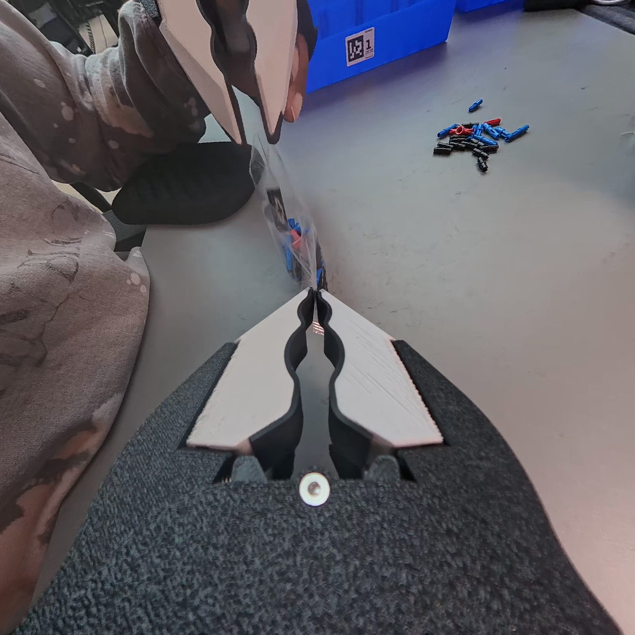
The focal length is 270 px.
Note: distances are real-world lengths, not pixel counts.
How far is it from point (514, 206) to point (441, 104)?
18.4 centimetres

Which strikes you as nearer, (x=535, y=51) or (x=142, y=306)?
(x=142, y=306)

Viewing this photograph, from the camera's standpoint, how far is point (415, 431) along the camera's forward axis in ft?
0.219

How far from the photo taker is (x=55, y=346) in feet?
0.567

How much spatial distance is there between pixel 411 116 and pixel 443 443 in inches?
14.57

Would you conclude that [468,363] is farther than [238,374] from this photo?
Yes

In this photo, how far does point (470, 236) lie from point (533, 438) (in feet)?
0.482

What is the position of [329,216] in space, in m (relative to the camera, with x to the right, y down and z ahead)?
(0.012, -0.097, 0.257)

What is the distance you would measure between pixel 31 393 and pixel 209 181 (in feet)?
0.797

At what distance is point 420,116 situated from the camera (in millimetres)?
308

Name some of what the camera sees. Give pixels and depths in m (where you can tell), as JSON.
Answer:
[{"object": "blue bin", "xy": [395, 44], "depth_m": 0.370}, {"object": "small clear plastic bag", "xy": [292, 240]}, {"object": "grey table", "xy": [446, 275], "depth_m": 0.200}]

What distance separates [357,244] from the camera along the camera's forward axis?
0.232 metres

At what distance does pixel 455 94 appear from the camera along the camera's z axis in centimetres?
31.5

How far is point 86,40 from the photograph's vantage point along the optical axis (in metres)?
3.269

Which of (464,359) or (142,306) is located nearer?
(464,359)

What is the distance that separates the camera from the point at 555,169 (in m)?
0.228

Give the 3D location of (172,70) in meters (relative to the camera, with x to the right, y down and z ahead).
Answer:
(-0.139, -0.238, 0.257)

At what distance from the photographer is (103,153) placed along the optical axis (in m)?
0.321
